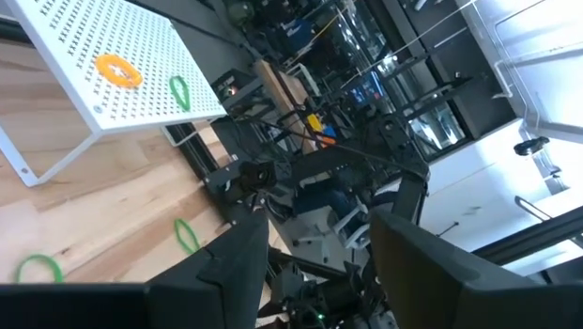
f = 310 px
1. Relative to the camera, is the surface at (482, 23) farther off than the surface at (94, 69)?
yes
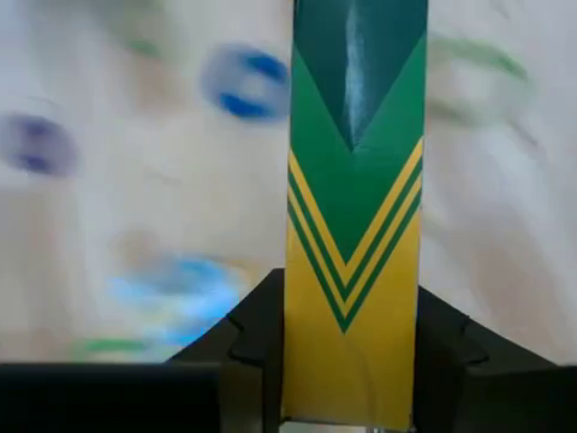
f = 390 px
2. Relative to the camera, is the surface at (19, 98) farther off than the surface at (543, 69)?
yes
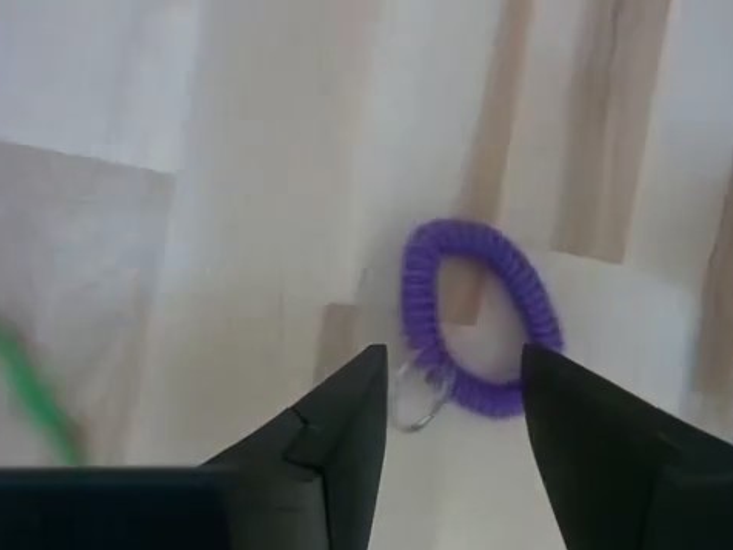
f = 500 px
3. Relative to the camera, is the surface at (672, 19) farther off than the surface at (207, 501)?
yes
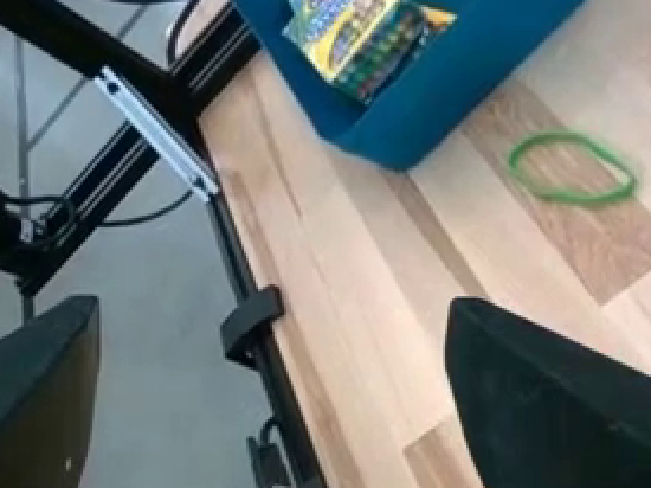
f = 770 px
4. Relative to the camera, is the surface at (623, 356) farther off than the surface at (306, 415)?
no
